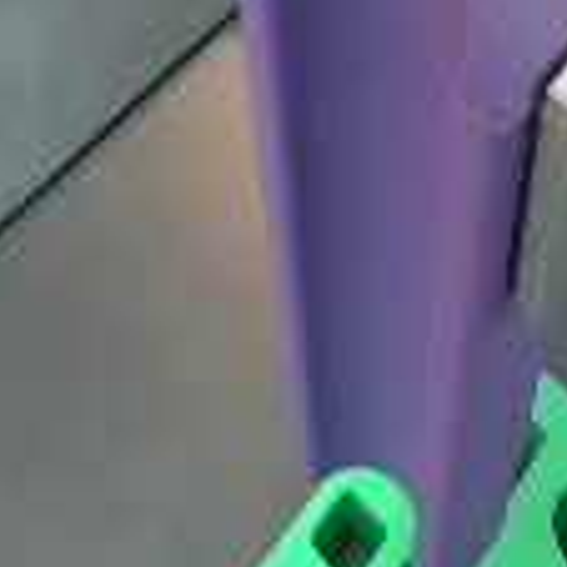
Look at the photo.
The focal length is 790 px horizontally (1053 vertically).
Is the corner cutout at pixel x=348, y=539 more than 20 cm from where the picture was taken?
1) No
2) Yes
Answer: 2
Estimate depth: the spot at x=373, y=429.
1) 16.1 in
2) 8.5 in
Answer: 2
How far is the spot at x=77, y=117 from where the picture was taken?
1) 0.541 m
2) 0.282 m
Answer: 1
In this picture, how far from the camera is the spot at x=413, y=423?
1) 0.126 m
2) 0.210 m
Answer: 2
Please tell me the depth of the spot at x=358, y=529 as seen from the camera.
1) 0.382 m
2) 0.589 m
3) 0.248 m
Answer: 1
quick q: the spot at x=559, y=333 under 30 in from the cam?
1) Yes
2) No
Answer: 1
